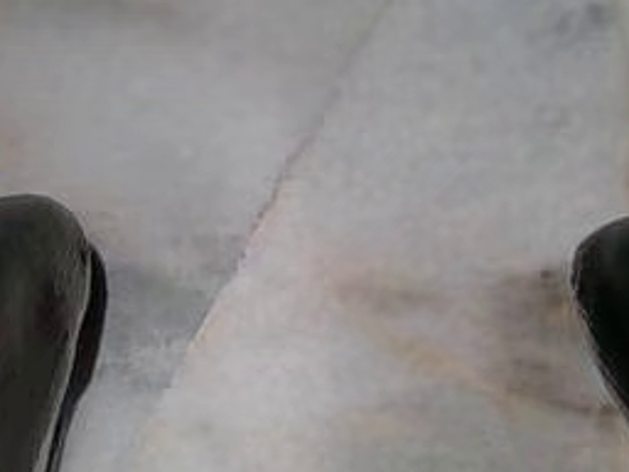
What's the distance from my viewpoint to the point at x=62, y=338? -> 4.9 in
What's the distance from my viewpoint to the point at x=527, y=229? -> 25.4 in
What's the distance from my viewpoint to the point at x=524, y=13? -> 24.7 in
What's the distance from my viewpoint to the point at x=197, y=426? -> 25.0 in
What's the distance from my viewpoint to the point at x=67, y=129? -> 23.6 in
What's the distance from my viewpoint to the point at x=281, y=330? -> 25.0 in
